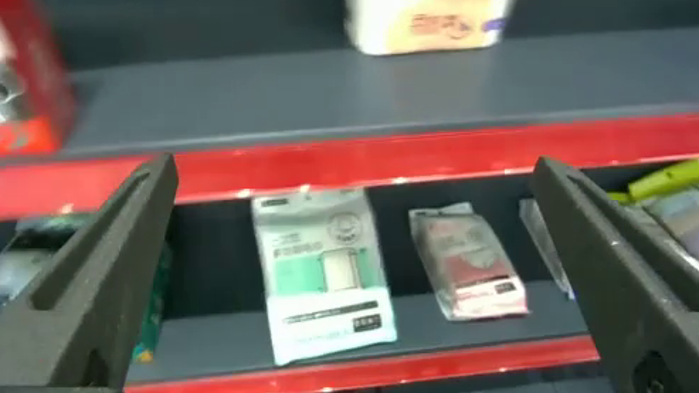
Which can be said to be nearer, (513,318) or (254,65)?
(254,65)

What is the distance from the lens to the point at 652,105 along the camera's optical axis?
14.95 inches

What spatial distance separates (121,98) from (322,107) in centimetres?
17.6

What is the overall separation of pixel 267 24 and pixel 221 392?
1.617 ft

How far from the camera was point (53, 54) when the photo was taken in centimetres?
34.1

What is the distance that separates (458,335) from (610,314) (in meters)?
0.619

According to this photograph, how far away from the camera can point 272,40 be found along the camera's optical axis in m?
0.475

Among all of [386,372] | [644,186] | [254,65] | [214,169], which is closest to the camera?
[214,169]

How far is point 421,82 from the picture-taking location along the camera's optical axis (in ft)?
1.346

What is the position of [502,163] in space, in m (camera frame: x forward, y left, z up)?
(0.371, -0.117, 0.025)

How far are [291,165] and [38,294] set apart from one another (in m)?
0.273

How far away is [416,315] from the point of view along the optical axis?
70.4 cm

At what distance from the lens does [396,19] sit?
42.5 centimetres

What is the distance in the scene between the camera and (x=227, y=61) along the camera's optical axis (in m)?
0.442

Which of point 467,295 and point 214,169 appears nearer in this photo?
point 214,169

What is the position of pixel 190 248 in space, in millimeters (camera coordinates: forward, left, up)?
(768, 267, -88)

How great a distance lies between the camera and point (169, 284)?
0.731 metres

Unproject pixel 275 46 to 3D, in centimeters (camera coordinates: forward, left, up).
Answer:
(46.6, 7.5, 15.1)

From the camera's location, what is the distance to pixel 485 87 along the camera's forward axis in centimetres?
40.6

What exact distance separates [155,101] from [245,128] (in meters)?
0.095

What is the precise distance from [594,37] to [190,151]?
405 millimetres

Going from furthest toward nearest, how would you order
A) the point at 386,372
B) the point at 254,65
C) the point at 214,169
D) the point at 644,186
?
the point at 644,186
the point at 386,372
the point at 254,65
the point at 214,169
